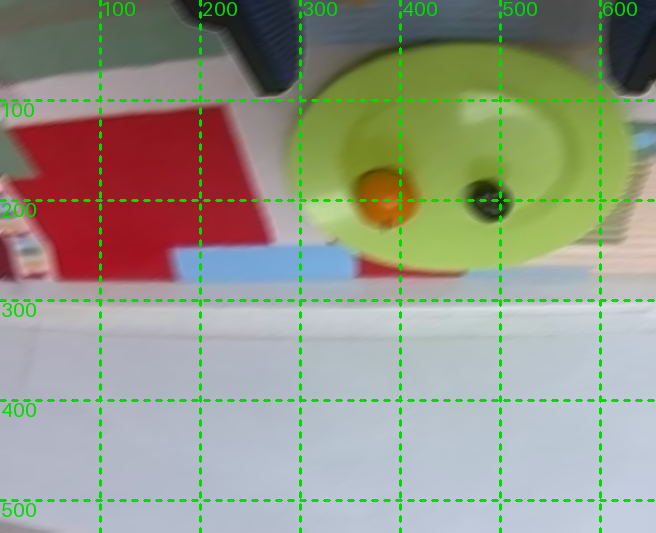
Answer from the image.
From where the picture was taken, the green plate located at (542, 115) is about 35.0 cm away.
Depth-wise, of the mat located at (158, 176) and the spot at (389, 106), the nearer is the spot at (389, 106).
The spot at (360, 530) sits 42.4 cm from the camera.
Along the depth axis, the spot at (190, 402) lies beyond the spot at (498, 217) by 9.7 cm.
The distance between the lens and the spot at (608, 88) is 32.8 cm.
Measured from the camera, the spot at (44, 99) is 38.1 cm away.
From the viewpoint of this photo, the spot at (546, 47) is 31.1 cm away.
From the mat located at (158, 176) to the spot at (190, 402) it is 18.3 cm.
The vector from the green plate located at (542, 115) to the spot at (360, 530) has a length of 31.1 cm.
